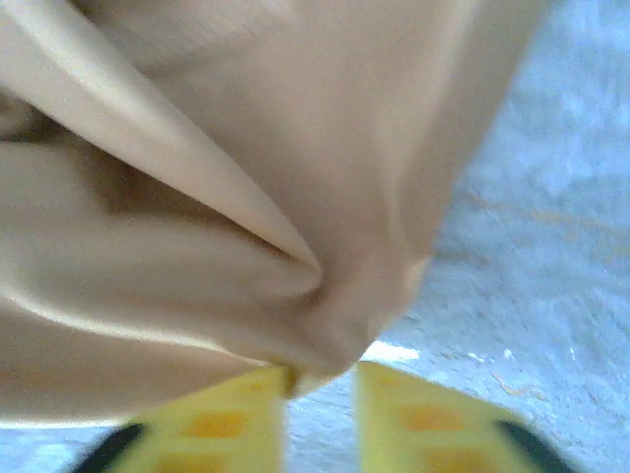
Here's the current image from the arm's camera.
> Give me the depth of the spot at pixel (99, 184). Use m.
About 0.110 m.
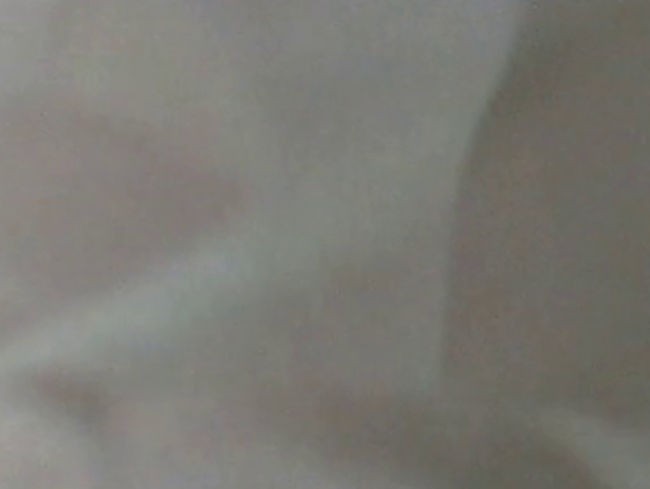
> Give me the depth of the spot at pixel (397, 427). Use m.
About 0.103 m.
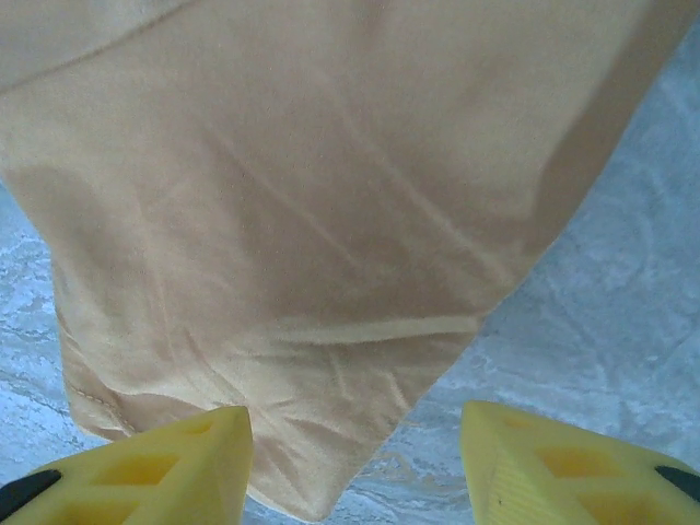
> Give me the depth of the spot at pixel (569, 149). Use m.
About 0.094 m.
